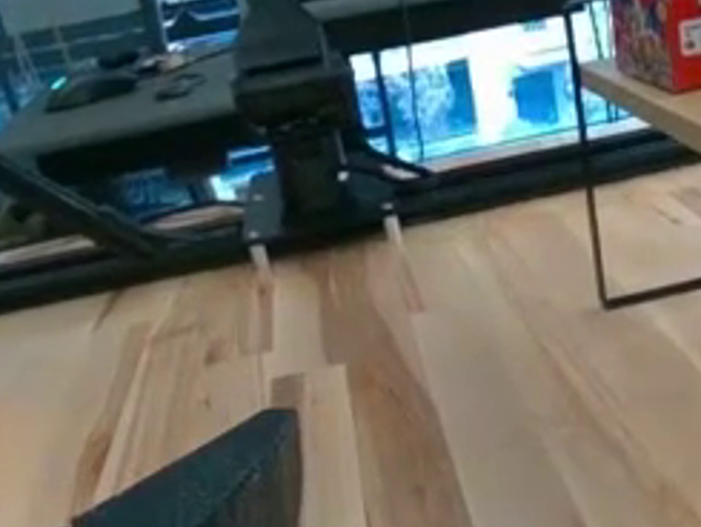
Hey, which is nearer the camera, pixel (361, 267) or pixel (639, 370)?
pixel (639, 370)

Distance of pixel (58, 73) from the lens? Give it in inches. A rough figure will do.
74 inches

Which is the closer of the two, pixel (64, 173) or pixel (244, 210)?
pixel (244, 210)

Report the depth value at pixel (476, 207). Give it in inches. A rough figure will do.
30 inches

